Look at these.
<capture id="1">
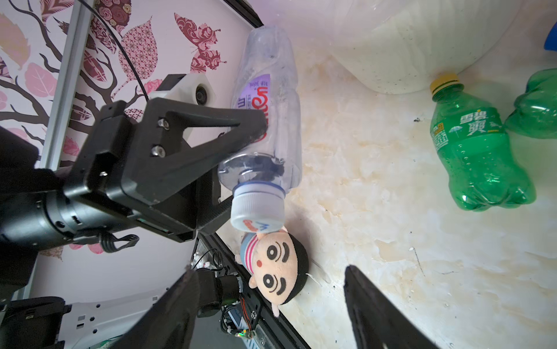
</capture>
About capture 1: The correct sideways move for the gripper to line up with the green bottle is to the right.
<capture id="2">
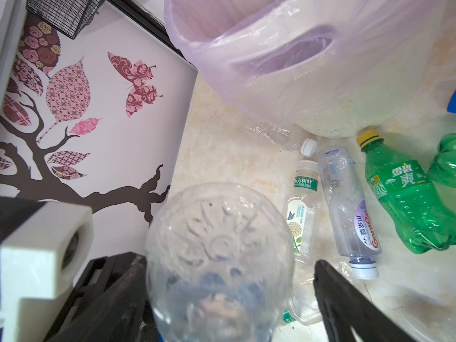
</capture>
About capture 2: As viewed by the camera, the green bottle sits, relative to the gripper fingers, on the right.
